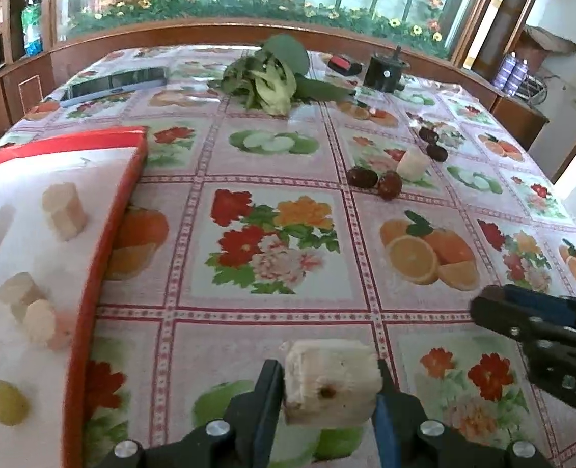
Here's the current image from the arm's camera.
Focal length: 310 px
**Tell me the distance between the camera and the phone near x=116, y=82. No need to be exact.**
About 375 millimetres.

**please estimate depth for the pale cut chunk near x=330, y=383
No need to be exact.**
About 91 millimetres.

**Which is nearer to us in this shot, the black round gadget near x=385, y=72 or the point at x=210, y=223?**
The point at x=210, y=223.

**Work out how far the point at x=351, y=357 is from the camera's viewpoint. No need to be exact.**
About 99 millimetres.

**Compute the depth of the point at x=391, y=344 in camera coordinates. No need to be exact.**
About 165 millimetres.

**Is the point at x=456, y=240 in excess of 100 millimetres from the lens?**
Yep.

